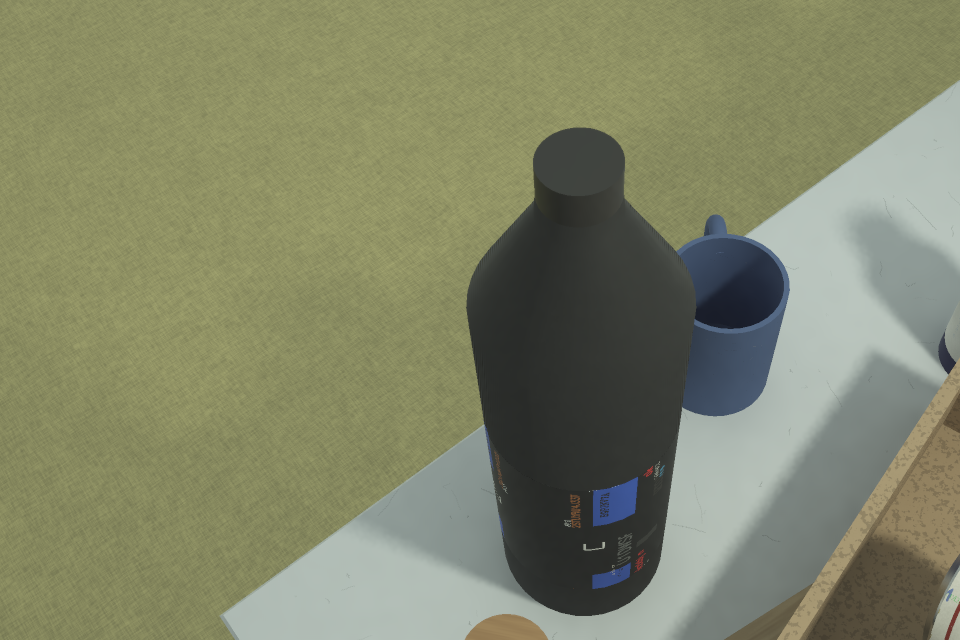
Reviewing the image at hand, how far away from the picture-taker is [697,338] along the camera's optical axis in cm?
59.3

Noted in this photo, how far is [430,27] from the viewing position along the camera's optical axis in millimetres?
1757

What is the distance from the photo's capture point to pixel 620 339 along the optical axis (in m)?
0.391

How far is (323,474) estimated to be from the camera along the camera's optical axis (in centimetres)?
132.7

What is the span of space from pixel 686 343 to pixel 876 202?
1.250ft

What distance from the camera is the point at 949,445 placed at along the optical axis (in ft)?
2.058

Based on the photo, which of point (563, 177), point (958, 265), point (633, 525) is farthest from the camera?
point (958, 265)

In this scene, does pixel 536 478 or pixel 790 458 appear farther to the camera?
pixel 790 458

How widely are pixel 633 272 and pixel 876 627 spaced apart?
0.300 meters

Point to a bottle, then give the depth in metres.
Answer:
(581,379), 0.397 metres

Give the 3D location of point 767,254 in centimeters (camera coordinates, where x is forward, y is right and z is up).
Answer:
(60.8, 15.8, 3.6)

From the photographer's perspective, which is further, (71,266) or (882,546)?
(71,266)

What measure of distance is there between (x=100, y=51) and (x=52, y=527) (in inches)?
32.88

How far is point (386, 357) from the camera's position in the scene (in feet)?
4.636

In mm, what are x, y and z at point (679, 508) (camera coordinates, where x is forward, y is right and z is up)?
(623, 112, -106)

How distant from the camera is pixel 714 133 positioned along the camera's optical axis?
5.191ft

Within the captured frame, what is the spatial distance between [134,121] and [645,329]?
1457 millimetres

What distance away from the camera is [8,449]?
1.382 m
